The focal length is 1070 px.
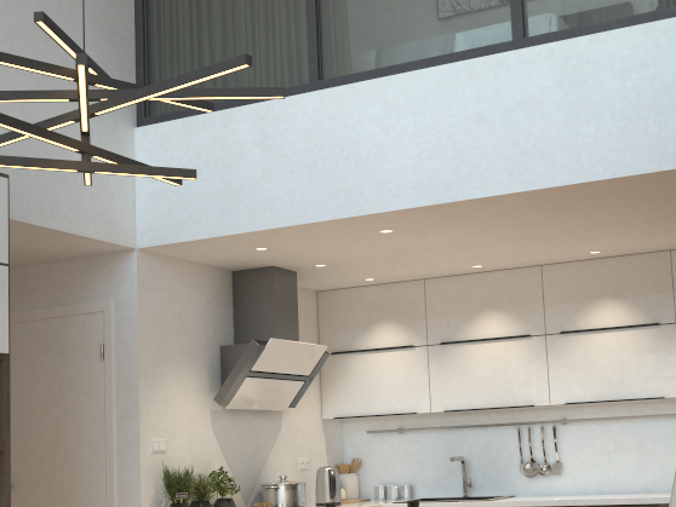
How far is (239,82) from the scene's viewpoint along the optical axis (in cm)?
603

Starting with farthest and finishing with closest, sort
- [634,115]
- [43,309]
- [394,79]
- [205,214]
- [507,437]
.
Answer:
[507,437] → [43,309] → [205,214] → [394,79] → [634,115]

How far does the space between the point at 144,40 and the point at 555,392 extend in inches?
133

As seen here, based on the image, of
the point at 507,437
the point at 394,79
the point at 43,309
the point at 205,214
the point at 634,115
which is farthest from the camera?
the point at 507,437

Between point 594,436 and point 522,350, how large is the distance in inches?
30.3

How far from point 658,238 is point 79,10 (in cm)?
356

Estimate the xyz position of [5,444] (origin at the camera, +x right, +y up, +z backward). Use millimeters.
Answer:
(-1419, -821, -4641)

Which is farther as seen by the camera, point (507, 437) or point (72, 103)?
point (507, 437)

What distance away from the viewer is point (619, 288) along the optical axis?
689cm

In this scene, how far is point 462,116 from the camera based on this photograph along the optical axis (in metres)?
5.31

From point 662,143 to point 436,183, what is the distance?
1.11 m

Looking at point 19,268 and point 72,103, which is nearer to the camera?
point 72,103

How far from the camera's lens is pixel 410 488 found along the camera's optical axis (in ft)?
25.1

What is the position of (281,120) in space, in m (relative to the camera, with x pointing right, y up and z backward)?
(-0.30, 0.70, -5.81)

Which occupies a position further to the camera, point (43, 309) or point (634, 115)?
point (43, 309)

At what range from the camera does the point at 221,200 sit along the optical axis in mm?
5921

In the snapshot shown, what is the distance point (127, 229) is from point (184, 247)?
0.33 metres

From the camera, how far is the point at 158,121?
623 cm

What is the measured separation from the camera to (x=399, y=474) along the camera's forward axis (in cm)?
777

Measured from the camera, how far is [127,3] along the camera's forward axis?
638cm

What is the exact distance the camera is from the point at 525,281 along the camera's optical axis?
23.6ft

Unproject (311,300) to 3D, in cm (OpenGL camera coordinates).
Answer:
(-19, -35, -787)

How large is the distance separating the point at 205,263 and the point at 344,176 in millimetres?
1448
